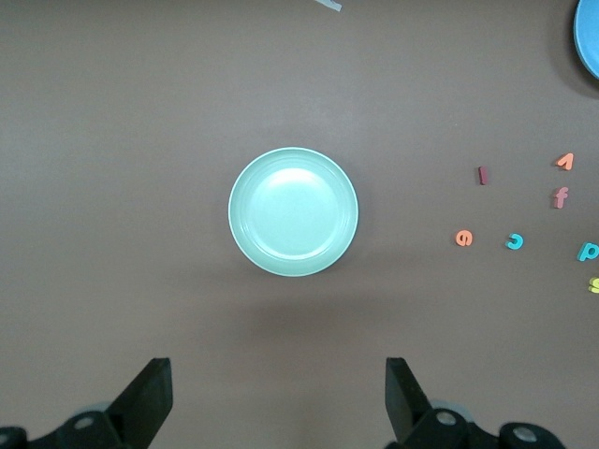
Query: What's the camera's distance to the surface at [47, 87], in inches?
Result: 22.2in.
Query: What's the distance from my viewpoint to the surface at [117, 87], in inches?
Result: 22.1in.
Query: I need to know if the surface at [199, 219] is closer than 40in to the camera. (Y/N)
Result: Y.
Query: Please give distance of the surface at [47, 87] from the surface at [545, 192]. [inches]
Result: 31.4in.
